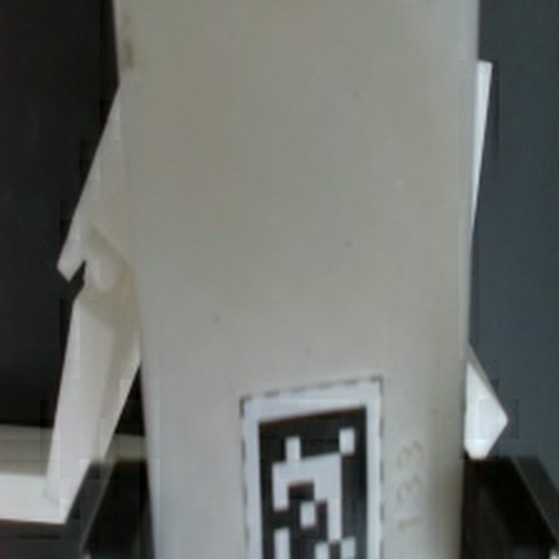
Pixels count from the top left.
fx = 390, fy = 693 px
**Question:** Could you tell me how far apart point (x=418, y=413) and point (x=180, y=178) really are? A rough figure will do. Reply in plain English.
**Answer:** The vector from point (x=418, y=413) to point (x=180, y=178) has a length of 5 cm.

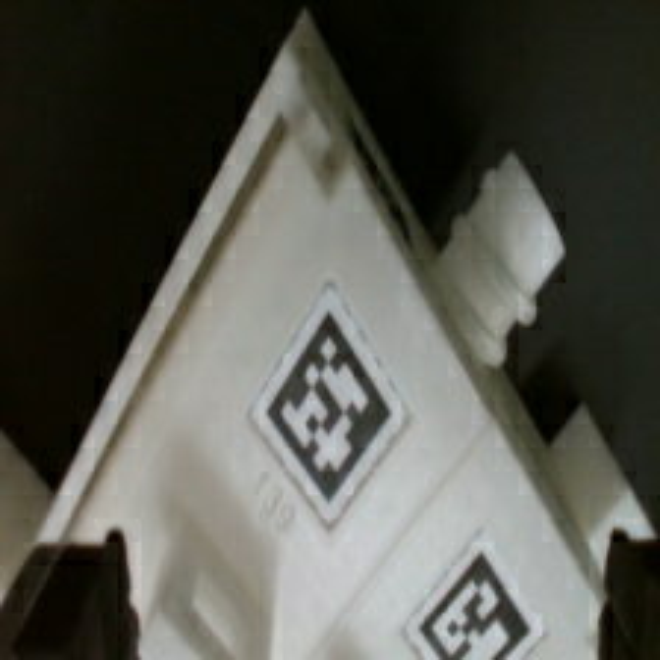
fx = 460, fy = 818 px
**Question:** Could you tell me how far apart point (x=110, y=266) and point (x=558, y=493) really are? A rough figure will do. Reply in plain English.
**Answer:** The vector from point (x=110, y=266) to point (x=558, y=493) has a length of 15 cm.

